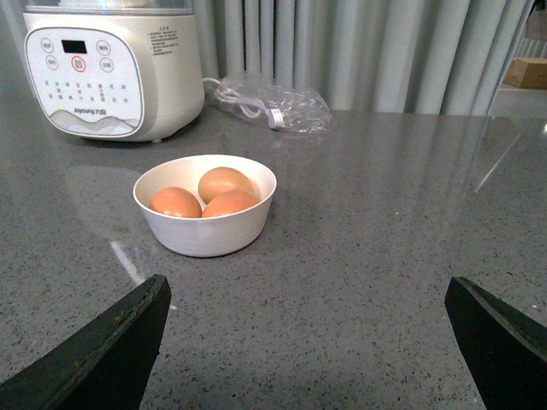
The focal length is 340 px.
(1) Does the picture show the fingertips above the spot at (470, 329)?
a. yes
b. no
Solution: a
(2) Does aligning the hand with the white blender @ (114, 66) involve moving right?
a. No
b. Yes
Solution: a
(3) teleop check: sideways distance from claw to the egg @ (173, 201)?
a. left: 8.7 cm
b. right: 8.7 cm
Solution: a
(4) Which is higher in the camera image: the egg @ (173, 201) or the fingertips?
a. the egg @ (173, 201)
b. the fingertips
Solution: a
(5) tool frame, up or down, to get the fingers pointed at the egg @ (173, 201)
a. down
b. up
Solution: a
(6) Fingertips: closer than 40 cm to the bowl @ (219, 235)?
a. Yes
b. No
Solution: a
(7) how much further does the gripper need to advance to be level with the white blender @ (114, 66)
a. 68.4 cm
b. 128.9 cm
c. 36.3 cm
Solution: c
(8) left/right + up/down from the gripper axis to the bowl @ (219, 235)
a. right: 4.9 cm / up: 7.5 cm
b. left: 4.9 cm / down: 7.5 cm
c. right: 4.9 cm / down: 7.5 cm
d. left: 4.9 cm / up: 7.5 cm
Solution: b
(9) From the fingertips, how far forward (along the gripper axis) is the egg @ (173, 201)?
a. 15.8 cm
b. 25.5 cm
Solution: a
